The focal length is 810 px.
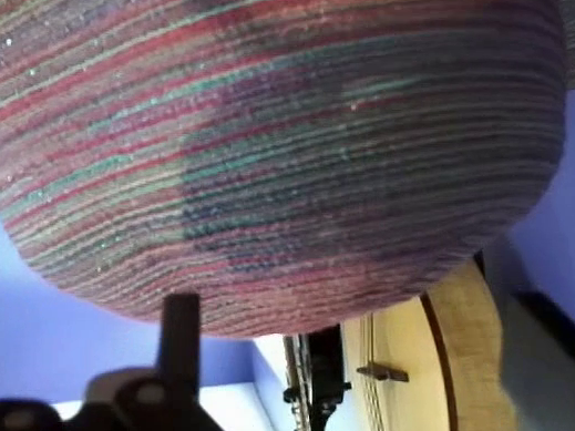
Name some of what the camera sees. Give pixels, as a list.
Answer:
- guitar [464, 396]

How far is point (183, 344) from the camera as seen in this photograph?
13.8cm

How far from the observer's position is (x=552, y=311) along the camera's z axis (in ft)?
0.510

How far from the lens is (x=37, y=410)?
112 mm

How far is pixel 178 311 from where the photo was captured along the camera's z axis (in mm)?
150
